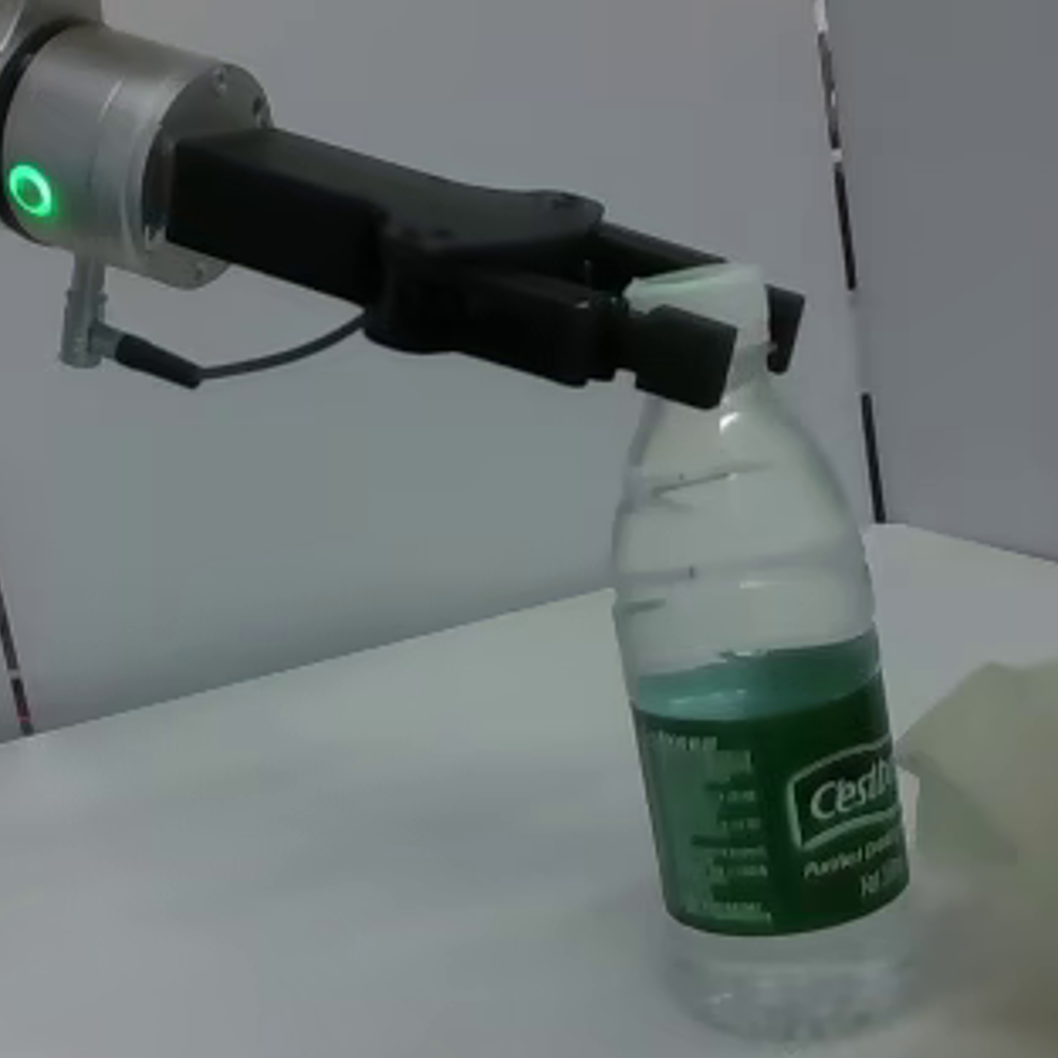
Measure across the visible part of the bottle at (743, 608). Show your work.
Real size: about 17.8 cm
Endpoints: (696, 273), (805, 1039)
Apparent size = sqrt((805 - 696)^2 + (1039 - 273)^2) = 774 px
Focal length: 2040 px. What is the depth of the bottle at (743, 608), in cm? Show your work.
Depth = focal length * real size / apparent size = 2040 * 17.8 / 774 = 46.9 cm
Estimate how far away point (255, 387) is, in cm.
87.8
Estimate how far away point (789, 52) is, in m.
0.910
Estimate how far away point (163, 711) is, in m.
0.848
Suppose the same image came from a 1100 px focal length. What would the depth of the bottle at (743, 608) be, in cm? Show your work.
Depth = focal length * real size / apparent size = 1100 * 17.8 / 774 = 25.3 cm
